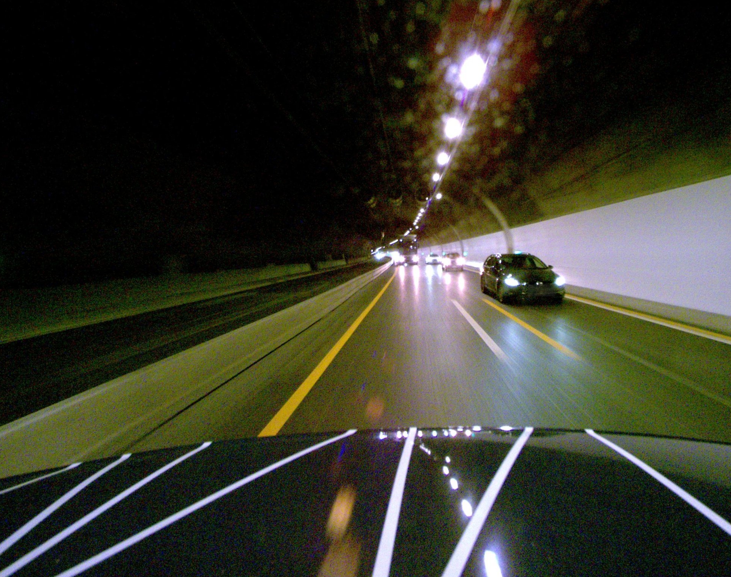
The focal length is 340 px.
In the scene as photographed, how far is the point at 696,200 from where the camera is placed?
272 inches

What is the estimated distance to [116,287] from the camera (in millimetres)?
12716

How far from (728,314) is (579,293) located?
474 centimetres

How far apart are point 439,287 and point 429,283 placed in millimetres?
2284

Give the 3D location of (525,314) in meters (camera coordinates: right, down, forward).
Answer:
(4.09, 0.67, 8.26)

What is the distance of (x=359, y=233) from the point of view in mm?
60676

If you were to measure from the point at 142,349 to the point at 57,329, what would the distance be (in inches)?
152

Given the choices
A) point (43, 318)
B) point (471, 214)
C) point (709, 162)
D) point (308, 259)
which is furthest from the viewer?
point (308, 259)

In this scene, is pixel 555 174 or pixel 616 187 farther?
pixel 555 174

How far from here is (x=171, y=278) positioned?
49.9 feet

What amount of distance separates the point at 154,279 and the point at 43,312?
4.09 metres

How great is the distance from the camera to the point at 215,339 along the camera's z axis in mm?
7758

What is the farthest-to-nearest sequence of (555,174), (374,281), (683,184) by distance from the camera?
(374,281)
(555,174)
(683,184)

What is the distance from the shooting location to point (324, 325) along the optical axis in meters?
8.64

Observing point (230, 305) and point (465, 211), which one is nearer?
point (230, 305)

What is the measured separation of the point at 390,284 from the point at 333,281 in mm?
4851

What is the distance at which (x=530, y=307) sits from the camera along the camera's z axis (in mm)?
9241

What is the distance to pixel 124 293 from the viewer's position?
509 inches

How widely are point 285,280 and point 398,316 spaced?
15.7 metres

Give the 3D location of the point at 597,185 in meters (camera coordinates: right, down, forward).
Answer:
(7.83, -3.44, 10.24)

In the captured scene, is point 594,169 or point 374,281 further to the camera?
point 374,281

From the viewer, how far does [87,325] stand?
1003cm

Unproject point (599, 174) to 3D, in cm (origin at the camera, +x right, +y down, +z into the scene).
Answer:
(761, -365, 982)
